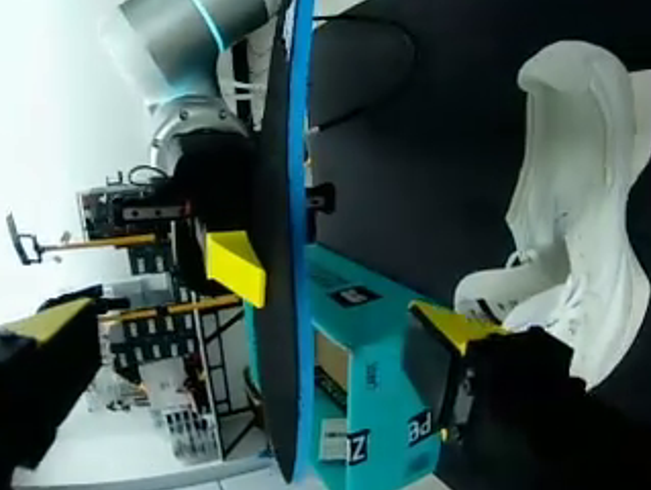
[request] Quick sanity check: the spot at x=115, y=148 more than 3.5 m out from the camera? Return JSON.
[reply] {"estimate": false}
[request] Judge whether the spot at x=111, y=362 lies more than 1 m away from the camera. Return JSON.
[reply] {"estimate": true}
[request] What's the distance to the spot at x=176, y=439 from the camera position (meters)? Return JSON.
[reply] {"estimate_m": 3.34}
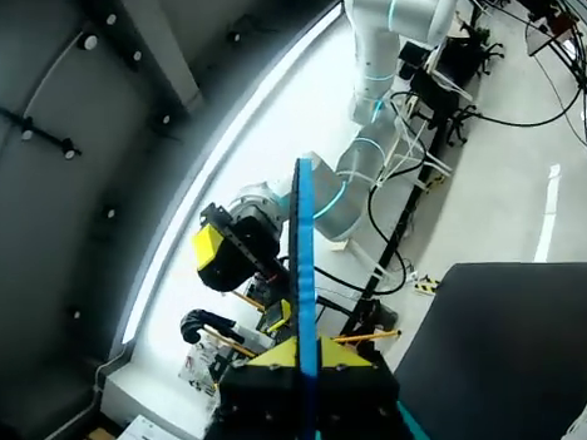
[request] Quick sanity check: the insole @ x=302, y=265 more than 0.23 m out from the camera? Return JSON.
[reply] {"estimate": false}
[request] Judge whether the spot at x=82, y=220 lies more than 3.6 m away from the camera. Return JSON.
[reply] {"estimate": false}
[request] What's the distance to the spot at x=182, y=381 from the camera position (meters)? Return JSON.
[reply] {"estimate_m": 2.96}
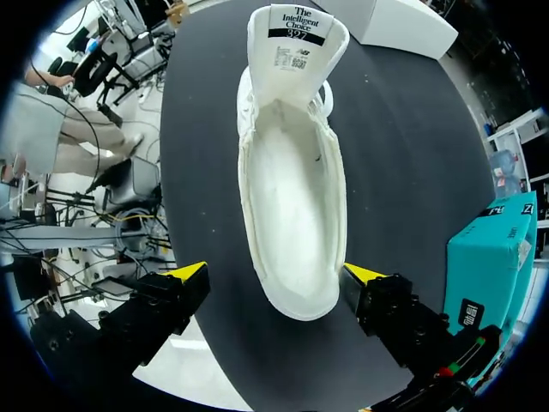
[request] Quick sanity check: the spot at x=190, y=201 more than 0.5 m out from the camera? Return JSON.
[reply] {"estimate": false}
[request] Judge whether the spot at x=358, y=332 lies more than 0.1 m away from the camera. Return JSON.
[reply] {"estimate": true}
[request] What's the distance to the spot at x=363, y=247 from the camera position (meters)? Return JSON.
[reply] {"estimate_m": 0.20}
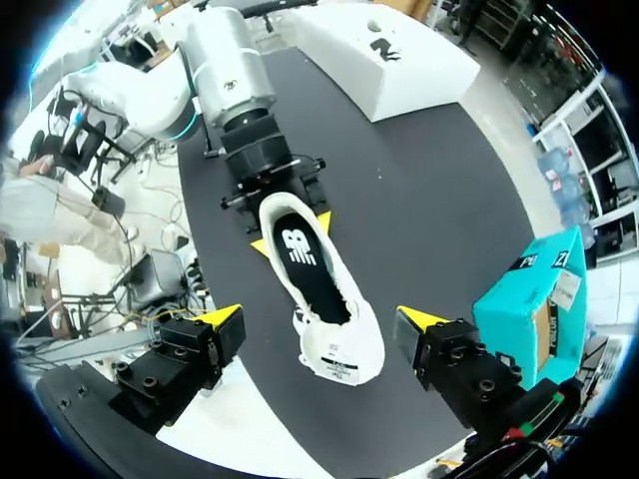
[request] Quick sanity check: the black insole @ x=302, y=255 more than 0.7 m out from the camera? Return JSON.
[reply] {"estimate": false}
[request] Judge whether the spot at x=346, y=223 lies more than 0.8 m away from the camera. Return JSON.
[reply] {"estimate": false}
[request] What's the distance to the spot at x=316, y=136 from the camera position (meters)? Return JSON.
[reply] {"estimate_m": 0.37}
